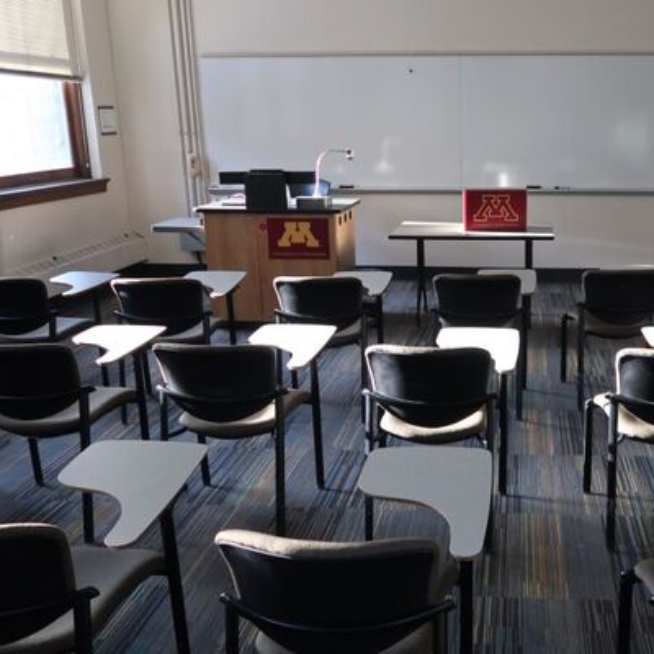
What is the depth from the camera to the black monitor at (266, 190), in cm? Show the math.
Edges: (244, 190), (288, 190)
Actual size across the line of sight ≈ 31.8 cm
Size in the image = 288 - 244 = 44 px
Focal length ≈ 790 px
Depth = focal length · actual size / size in the image = 790 · 31.8 / 44 = 571.0 cm
